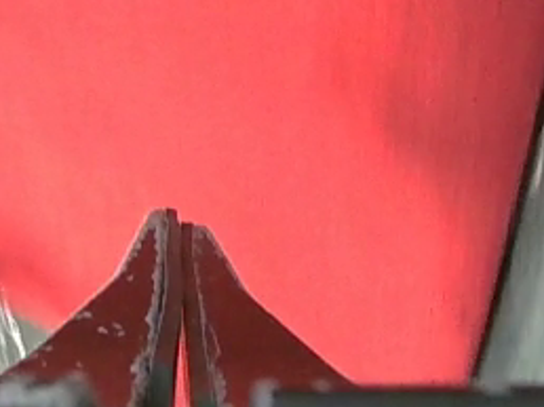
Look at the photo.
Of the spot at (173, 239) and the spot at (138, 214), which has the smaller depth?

the spot at (173, 239)

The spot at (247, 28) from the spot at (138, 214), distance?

7.8 centimetres

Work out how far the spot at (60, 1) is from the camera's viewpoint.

24.1 centimetres

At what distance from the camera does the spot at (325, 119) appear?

20.0 centimetres

